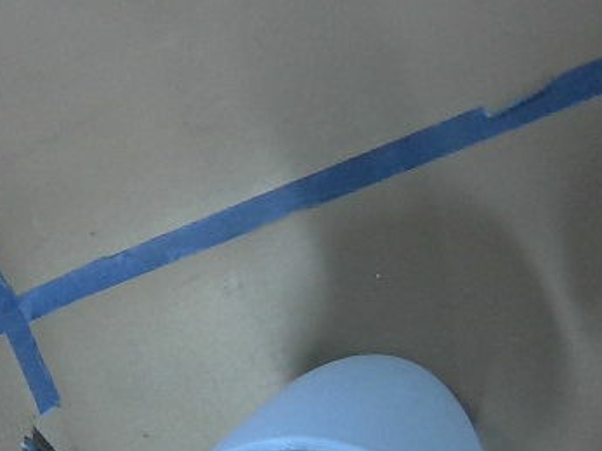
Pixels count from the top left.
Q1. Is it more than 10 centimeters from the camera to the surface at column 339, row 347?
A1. yes

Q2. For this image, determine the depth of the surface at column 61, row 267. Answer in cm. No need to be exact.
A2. Approximately 27 centimeters.

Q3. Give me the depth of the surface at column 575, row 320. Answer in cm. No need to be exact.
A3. The surface at column 575, row 320 sits about 24 centimeters away.

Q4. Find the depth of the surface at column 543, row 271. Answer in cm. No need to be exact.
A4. It's roughly 24 centimeters from the lens.

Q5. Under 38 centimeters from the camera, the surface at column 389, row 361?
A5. yes

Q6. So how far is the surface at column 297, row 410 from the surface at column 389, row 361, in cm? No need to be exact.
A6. roughly 7 centimeters

